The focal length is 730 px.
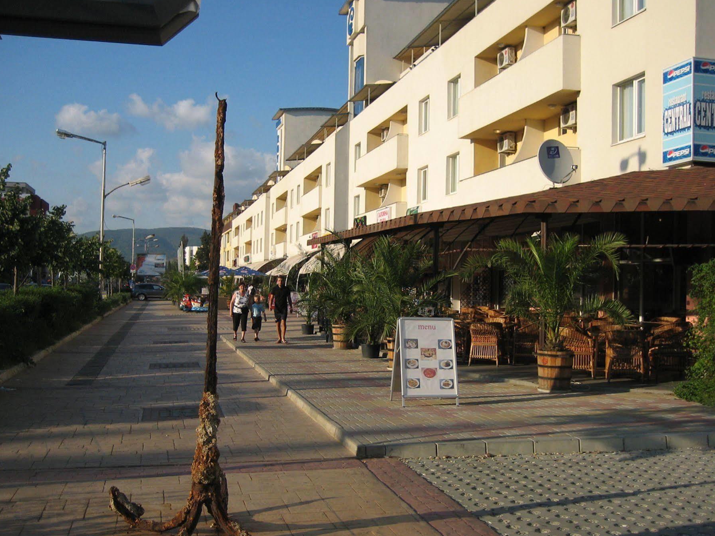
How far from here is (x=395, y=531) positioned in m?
5.15

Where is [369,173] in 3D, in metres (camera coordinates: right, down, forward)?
(0.53, -4.27, 33.16)

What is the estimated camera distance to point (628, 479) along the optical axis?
6.72 m

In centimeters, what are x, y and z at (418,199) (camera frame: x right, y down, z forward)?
(241, -272, 2900)

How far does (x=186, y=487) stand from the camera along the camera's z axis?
625 cm

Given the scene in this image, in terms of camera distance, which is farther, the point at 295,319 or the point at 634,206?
the point at 295,319

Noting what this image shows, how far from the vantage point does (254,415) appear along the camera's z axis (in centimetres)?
983

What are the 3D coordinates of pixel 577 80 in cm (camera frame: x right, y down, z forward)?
(539, -459, 1798)

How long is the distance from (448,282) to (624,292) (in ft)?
20.0

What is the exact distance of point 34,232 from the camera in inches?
708

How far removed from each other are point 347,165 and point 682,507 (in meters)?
35.1

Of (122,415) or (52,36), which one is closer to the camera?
(52,36)

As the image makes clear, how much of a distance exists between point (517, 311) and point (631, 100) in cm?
751

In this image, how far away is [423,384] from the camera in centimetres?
1007

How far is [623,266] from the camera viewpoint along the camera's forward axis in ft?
52.2

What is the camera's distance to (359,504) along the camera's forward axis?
19.1 ft

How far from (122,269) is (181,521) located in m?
67.2

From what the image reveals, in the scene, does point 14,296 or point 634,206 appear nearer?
point 634,206

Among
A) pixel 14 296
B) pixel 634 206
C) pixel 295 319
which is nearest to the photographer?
pixel 634 206

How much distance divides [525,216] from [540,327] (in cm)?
376

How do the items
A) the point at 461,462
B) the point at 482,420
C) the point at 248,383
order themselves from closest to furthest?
the point at 461,462 < the point at 482,420 < the point at 248,383

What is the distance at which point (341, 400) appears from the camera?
10.6 m

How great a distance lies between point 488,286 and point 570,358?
12.0m
